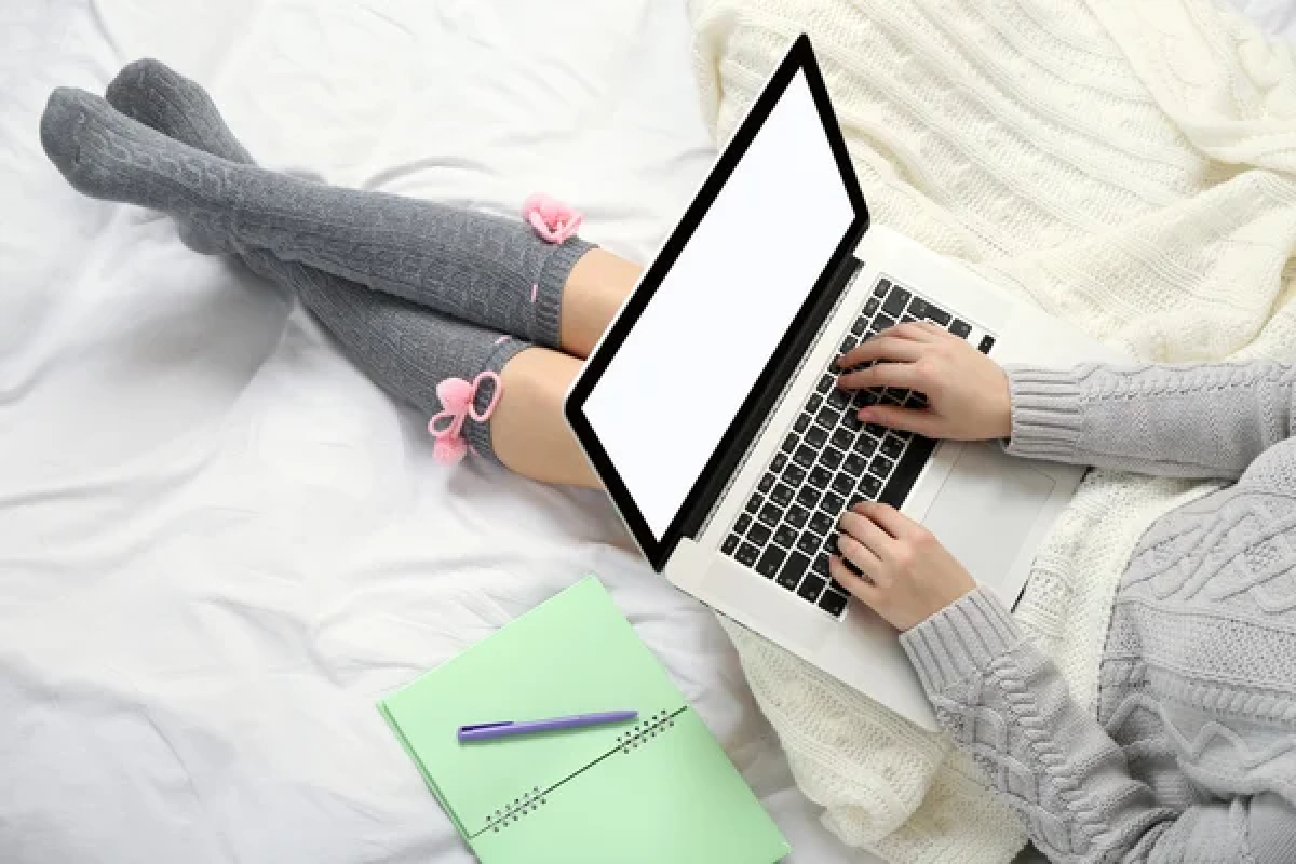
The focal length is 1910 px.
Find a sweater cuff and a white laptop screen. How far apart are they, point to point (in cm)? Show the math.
Sweater cuff: pixel (960, 640), depth ≈ 140.2 cm
White laptop screen: pixel (722, 309), depth ≈ 138.4 cm
Gap in the image plane ≈ 29.9 cm
Depth gap = 140.2 - 138.4 = 1.8 cm
Total distance = sqrt(gap in the image plane^2 + depth gap^2) = sqrt(29.9^2 + 1.8^2) = 30.0 cm
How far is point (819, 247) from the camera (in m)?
1.47
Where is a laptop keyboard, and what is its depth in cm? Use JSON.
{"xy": [834, 465], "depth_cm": 146.3}
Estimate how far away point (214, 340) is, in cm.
165.9
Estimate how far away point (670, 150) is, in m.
1.75
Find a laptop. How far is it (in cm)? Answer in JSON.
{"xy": [778, 411], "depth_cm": 146.7}
